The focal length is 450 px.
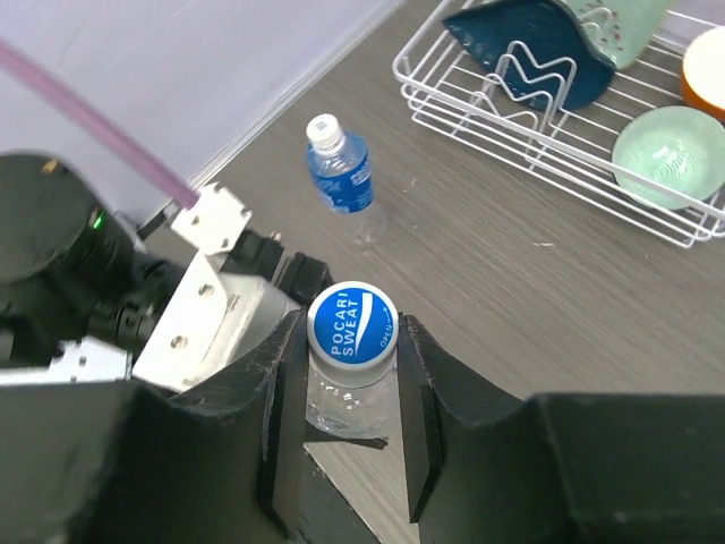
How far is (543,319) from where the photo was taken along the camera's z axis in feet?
1.661

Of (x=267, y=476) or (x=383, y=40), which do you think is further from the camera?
(x=383, y=40)

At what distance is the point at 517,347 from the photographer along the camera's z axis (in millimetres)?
502

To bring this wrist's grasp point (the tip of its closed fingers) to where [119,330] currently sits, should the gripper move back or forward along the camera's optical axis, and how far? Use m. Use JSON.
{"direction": "forward", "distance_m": 0.063}

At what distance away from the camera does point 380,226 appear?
56.6 cm

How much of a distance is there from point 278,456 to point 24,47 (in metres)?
0.587

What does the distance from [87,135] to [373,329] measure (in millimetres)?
612

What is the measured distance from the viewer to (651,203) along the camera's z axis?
443 millimetres

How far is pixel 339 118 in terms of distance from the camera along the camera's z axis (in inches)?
25.93

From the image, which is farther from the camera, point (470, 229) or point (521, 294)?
point (470, 229)

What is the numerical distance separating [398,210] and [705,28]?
0.440 m

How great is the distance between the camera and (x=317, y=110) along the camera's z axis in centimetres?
67.2

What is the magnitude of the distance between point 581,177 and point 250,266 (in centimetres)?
51.2

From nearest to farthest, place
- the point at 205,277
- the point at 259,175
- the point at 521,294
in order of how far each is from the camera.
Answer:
the point at 205,277, the point at 521,294, the point at 259,175

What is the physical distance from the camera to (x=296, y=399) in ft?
0.374

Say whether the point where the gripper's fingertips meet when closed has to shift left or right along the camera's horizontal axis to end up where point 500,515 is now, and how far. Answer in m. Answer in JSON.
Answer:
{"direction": "right", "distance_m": 0.020}

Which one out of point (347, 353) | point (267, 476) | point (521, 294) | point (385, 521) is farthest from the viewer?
point (521, 294)

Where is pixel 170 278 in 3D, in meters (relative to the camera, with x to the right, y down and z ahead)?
(-0.100, 0.003, 0.228)

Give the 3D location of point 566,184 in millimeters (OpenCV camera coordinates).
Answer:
(253, -109, 550)

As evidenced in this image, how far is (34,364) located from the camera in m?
0.221

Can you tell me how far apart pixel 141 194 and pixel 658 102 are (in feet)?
2.433

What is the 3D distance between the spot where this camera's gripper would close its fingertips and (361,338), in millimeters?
18

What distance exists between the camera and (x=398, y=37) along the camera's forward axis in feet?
2.247

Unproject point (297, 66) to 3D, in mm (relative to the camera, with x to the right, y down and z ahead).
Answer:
(-112, -343, 739)

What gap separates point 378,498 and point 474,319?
0.226m

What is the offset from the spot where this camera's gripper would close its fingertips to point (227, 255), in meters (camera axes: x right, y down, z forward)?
(-0.046, -0.024, 0.008)
